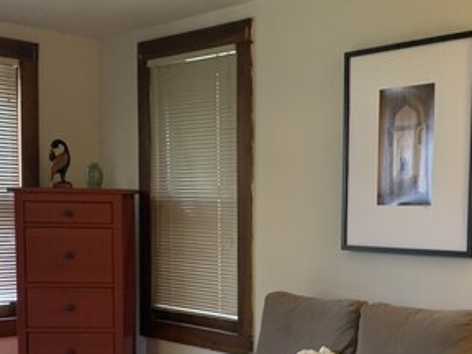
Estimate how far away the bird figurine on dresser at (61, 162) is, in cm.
439.8
